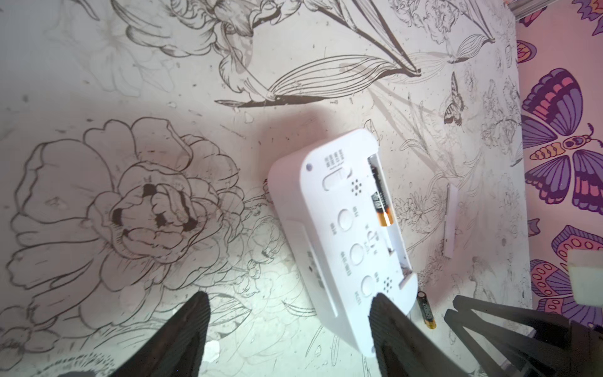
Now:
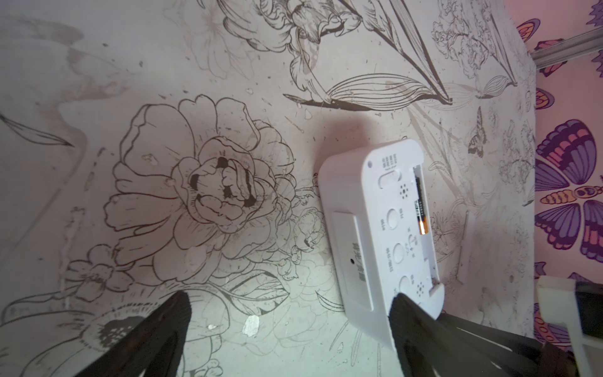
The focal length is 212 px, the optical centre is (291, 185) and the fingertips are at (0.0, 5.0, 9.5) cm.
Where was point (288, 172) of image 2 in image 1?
[233, 184]
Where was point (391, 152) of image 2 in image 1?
[336, 148]
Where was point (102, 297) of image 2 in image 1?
[22, 362]
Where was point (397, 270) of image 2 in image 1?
[357, 272]
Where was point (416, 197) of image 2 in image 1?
[374, 189]
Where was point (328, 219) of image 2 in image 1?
[284, 226]
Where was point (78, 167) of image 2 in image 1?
out of view
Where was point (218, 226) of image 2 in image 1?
[155, 258]
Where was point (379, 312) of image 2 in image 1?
[342, 318]
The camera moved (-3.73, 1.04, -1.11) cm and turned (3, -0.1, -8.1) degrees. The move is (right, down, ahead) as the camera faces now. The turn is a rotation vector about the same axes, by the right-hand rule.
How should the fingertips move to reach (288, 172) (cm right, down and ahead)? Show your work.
In image 1: (233, 184)
Lens distortion: small
With the camera's turn undone = (233, 184) rotated by (-3, 0.1, 8.1) degrees = (233, 187)
Disparity in x = 233 − 288 = -55 px
Pixels from centre = 233 − 291 = -58 px
Depth = (focal length × move right − pixels from centre × move ahead) ÷ disparity = (212 × (-3.73) − (-58) × (-1.11)) ÷ (-55) = (-790.76 − 64.38) ÷ (-55) = -855.14 ÷ (-55) = 15.5 cm
Right of the camera = (x − centre x) × depth ÷ focal length = (288 − 291) × 15.5 ÷ 212 = -0.2 cm
Down from the camera = (y − centre y) × depth ÷ focal length = (172 − 185) × 15.5 ÷ 212 = -1.0 cm
From the fingertips = (right, down, depth) − fingertips = (-0.2, -1.0, 15.5) − (0.0, 5.0, 9.5) = (-0.2, -6.0, 6.0) cm
Would the fingertips close on that exact spot? no
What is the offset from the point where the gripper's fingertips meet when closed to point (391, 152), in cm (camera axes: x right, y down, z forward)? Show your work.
In image 1: (336, 148)
Lens distortion: small
With the camera's turn undone = (336, 148) rotated by (-3, 0.1, 8.1) degrees = (340, 166)
Disparity in x = 340 − 391 = -51 px
Pixels from centre = 340 − 291 = 49 px
Depth = (focal length × move right − pixels from centre × move ahead) ÷ disparity = (212 × (-3.73) − 49 × (-1.11)) ÷ (-51) = (-790.76 − (-54.39)) ÷ (-51) = -736.37 ÷ (-51) = 14.4 cm
Right of the camera ≈ 6.9 cm
Down from the camera ≈ -2.1 cm
From the fingertips = (right, down, depth) − fingertips = (6.9, -2.1, 14.4) − (0.0, 5.0, 9.5) = (6.9, -7.1, 4.9) cm
Would the fingertips close on that exact spot? no
